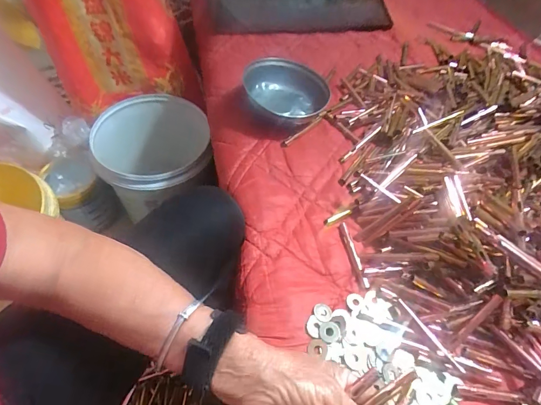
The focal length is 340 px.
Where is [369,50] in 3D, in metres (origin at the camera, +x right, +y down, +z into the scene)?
(0.207, -0.317, 0.700)

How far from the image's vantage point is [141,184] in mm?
693

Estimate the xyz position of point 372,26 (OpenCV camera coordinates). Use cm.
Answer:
(21.7, -37.4, 70.9)

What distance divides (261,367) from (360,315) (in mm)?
153

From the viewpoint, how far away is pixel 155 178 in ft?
2.254

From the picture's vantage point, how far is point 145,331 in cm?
28.5

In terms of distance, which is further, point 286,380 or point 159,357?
point 159,357

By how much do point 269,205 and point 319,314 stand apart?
0.501ft

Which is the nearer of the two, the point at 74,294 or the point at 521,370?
the point at 74,294

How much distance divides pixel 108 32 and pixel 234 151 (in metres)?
0.510

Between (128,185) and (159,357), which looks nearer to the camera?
(159,357)

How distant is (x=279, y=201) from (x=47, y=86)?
2.972 feet

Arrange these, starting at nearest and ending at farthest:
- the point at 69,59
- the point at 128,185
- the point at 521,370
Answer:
1. the point at 521,370
2. the point at 128,185
3. the point at 69,59

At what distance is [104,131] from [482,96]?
85.1 cm

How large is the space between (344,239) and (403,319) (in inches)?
4.47

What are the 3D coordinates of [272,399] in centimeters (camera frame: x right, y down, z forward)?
(0.2, 15.2, 26.0)

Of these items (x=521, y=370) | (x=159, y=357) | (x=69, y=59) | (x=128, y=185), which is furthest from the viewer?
(x=69, y=59)

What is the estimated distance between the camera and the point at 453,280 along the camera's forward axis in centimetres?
39.3

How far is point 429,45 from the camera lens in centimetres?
69.1

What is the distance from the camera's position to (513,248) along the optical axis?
13.91 inches

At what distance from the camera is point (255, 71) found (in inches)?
21.74

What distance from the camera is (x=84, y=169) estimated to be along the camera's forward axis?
0.850 m

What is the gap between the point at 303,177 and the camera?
487 mm
